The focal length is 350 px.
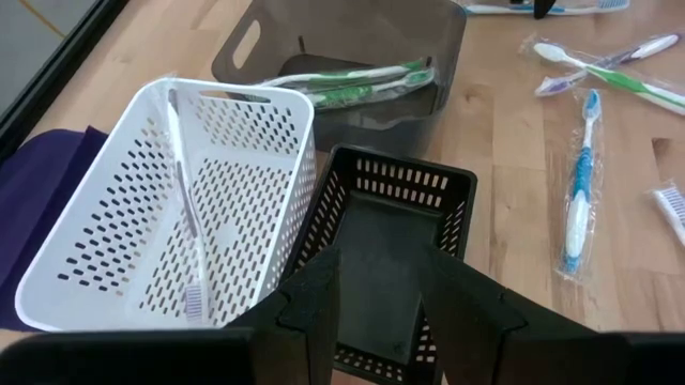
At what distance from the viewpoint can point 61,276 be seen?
0.749 ft

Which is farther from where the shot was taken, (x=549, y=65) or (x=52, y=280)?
(x=549, y=65)

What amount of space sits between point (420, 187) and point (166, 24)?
0.398 m

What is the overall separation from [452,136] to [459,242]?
14.0 cm

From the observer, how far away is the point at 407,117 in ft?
1.137

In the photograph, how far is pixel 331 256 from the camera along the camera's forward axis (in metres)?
0.096

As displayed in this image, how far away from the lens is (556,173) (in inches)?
12.12

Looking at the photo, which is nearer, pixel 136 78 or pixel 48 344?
pixel 48 344

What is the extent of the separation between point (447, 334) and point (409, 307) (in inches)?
7.46

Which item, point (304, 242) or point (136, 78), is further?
point (136, 78)

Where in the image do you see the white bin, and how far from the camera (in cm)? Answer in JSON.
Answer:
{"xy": [183, 203], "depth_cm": 26.9}

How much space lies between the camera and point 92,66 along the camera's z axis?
0.417 metres

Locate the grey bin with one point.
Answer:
[353, 64]

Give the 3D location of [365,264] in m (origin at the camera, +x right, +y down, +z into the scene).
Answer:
(0.016, 0.056, 0.282)

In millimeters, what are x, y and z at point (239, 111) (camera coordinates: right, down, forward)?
(-89, -70, 289)

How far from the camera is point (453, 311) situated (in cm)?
7.9

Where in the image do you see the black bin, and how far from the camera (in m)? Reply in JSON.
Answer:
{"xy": [391, 241], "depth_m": 0.289}

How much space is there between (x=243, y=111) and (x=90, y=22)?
31.1 cm

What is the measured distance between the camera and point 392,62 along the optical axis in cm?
37.4

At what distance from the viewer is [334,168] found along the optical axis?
0.898 feet
